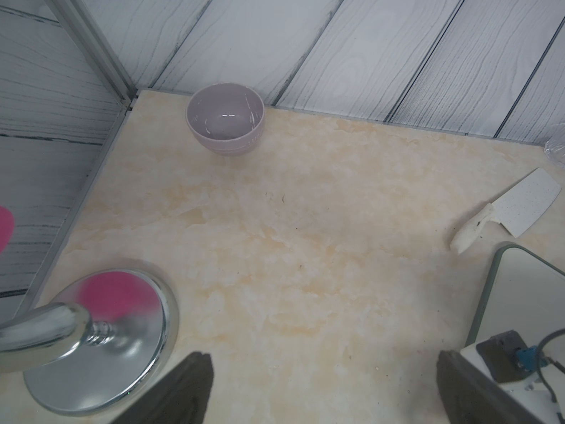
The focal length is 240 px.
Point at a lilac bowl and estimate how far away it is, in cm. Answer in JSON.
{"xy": [226, 108], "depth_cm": 40.1}
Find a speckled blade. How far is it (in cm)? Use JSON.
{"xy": [521, 205], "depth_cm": 43.0}
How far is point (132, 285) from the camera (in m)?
0.292
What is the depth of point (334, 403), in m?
0.278
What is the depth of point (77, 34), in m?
0.354
